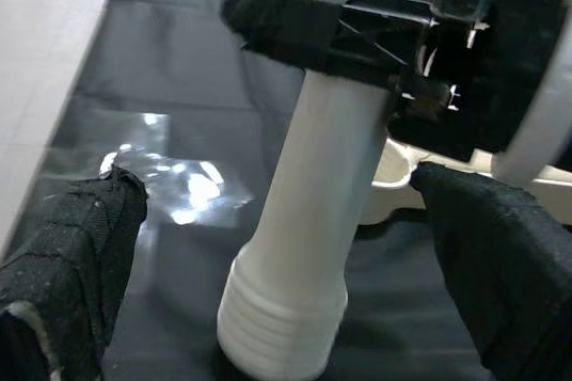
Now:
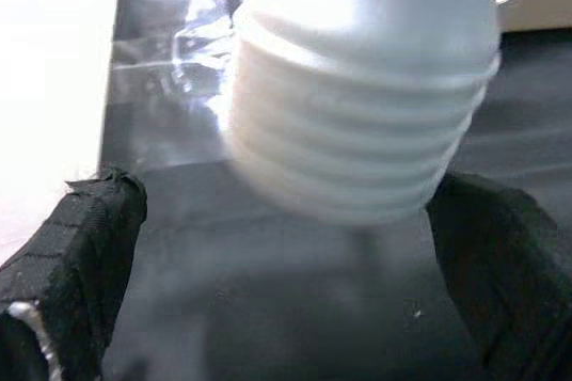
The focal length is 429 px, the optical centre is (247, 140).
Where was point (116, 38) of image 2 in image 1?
[52, 144]
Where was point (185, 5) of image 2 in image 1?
[128, 125]
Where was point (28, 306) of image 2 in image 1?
on the gripper
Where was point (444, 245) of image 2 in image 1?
on the gripper
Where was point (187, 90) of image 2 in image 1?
hidden
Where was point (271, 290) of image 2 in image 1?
out of view
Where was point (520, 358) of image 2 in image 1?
on the gripper
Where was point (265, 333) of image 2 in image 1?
out of view
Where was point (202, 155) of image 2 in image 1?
hidden
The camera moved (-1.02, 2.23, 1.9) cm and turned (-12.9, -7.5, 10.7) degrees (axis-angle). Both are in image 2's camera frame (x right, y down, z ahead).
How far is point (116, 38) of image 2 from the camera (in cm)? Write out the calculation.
Same point in image 1: (52, 144)
Lens distortion: small
Without the rotation = (52, 144) rotated by (12.9, 7.5, -10.7) degrees = (109, 79)
Disparity in y = 79 - 38 = 41 px
Pixels from centre = 79 - 140 = -61 px
Depth = (focal length × move down - pixels from centre × move ahead) / disparity = (429 × 2.23 - (-61) × 1.9) / 41 = (956.67 - (-115.9)) / 41 = 1072.57 / 41 = 26.2 cm
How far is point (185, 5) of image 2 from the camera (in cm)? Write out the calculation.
Same point in image 1: (128, 125)
Lens distortion: small
Without the rotation = (128, 125) rotated by (12.9, 7.5, -10.7) degrees = (174, 46)
Disparity in y = 46 - 5 = 41 px
Pixels from centre = 46 - 140 = -94 px
Depth = (focal length × move down - pixels from centre × move ahead) / disparity = (429 × 2.23 - (-94) × 1.9) / 41 = (956.67 - (-178.6)) / 41 = 1135.27 / 41 = 27.7 cm
